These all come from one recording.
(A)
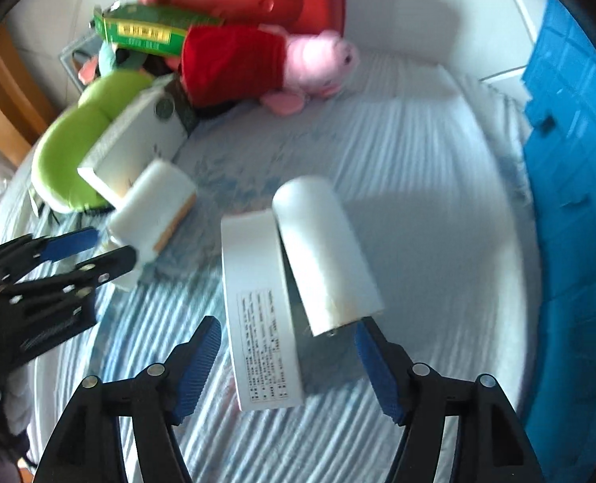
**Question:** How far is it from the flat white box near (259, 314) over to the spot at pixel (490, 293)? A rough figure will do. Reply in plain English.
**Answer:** distance from the flat white box near (259, 314) to the spot at pixel (490, 293) is roughly 21 cm

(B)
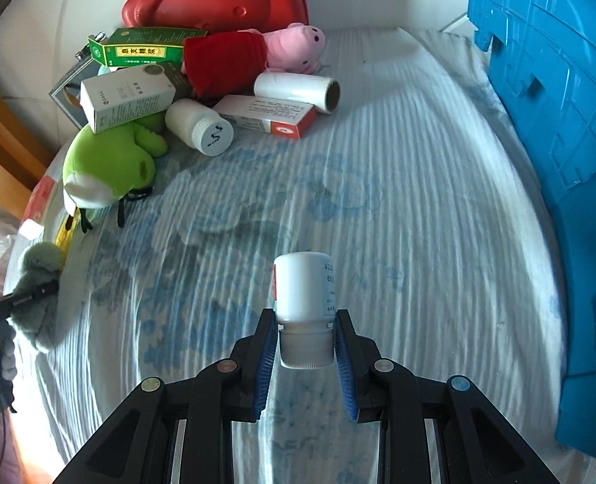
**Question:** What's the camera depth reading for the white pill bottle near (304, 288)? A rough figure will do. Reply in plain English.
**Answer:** The z-distance from the camera to the white pill bottle near (304, 288) is 11 cm.

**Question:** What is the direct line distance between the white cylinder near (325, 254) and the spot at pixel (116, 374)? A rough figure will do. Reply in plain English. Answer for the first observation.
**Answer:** A straight line from the white cylinder near (325, 254) to the spot at pixel (116, 374) would be 22 cm long.

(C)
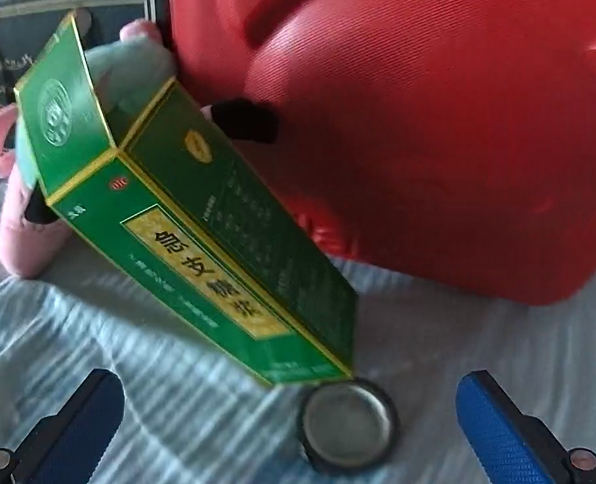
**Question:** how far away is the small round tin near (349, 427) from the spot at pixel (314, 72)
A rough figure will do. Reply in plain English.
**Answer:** From the spot at pixel (314, 72) to the small round tin near (349, 427) it is 17 cm.

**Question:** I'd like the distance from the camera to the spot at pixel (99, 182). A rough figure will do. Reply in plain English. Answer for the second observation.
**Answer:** Seen from the camera, the spot at pixel (99, 182) lies at a depth of 22 cm.

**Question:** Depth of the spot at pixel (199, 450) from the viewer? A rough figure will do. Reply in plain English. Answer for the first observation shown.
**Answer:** Measured from the camera, the spot at pixel (199, 450) is 13 cm away.

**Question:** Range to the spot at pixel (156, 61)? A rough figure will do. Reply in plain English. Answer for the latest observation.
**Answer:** Measured from the camera, the spot at pixel (156, 61) is 20 cm away.

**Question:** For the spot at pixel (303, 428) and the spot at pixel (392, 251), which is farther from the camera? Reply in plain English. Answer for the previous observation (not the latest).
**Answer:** Out of the spot at pixel (303, 428) and the spot at pixel (392, 251), the one further from the camera is the spot at pixel (392, 251).

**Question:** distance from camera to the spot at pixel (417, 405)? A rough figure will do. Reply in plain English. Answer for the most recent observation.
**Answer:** The spot at pixel (417, 405) appears at a camera distance of 20 cm.

